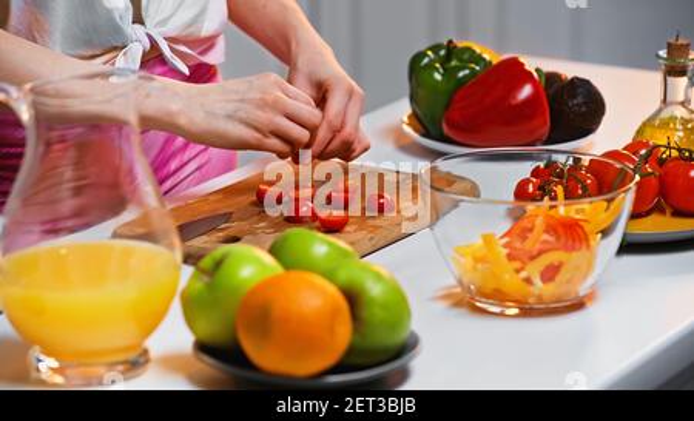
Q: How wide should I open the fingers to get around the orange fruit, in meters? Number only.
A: 0.07
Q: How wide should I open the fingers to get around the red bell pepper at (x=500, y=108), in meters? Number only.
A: 0.08
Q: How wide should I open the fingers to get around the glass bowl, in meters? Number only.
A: 0.15
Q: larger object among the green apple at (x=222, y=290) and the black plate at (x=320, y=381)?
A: black plate
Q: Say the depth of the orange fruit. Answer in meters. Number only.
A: 1.41
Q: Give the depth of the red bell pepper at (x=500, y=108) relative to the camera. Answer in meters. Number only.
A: 2.09
